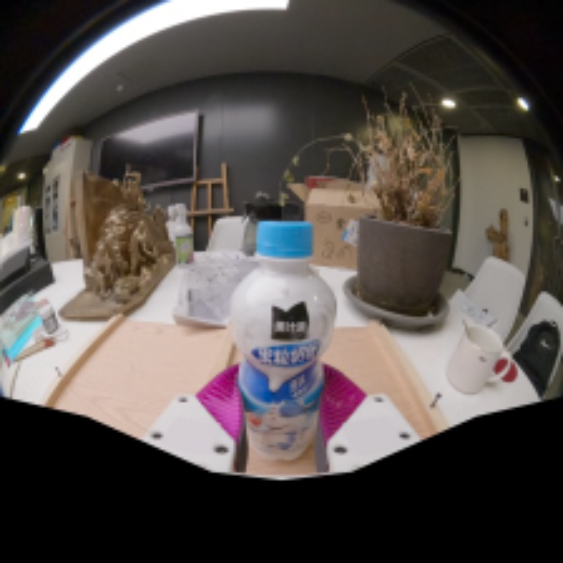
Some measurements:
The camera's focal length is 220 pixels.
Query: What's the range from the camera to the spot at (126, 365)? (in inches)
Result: The distance between the lens and the spot at (126, 365) is 11 inches.
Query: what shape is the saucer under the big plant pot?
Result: round and shallow
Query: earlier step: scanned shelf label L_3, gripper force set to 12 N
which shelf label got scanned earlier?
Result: shelf label L_3
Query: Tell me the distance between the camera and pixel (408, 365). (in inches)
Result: The camera sees pixel (408, 365) at a depth of 11 inches.
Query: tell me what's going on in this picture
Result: a gripper is at a bottle with a blue cap over a wooden board, with a potted dry plant, a bronze-looking sculpture and a mug on the white table around it.
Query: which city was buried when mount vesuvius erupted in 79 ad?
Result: pompeii was buried by the eruption, along with nearby towns like herculaneum.
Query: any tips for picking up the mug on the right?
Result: grip it by the handle and keep it upright in case there's something inside.
